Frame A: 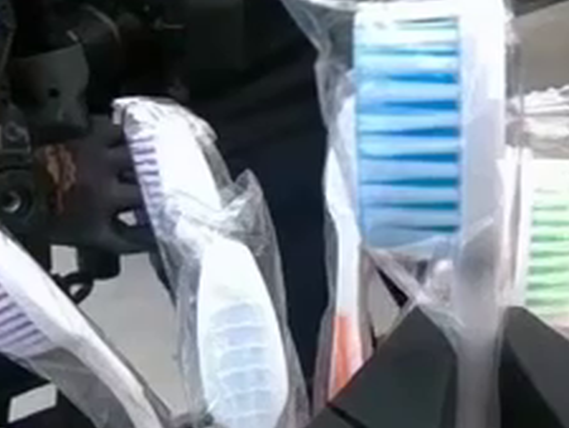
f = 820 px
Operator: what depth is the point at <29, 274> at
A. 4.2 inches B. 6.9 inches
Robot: B
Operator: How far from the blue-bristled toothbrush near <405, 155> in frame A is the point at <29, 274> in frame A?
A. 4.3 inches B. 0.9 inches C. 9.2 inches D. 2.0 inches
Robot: A
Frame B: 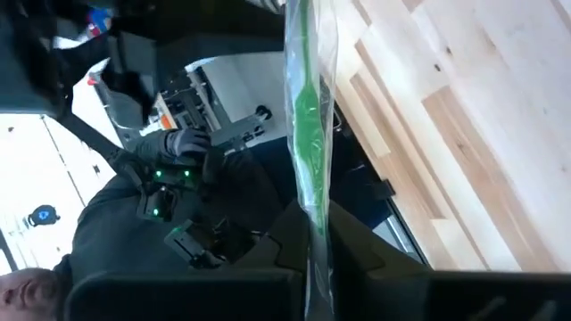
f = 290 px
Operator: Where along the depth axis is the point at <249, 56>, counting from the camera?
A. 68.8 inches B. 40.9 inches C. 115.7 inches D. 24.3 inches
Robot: C
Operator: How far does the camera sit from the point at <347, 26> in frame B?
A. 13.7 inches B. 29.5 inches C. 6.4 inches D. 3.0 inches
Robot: A
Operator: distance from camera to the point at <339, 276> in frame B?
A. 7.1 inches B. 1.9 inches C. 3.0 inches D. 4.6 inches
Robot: C
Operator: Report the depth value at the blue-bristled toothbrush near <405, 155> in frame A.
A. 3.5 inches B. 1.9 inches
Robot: A
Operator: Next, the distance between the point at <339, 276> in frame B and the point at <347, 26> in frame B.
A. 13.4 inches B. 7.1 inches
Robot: A
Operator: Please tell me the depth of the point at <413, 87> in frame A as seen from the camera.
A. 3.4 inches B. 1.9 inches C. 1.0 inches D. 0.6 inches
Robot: A
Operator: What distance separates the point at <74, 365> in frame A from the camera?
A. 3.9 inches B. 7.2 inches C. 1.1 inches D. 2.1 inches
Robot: B
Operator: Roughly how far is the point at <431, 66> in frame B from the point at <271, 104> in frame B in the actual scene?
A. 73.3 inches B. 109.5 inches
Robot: B
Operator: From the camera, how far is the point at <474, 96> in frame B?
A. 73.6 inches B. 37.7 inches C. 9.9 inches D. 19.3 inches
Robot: C
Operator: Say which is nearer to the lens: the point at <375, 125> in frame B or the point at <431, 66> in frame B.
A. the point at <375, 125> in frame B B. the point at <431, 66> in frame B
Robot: B
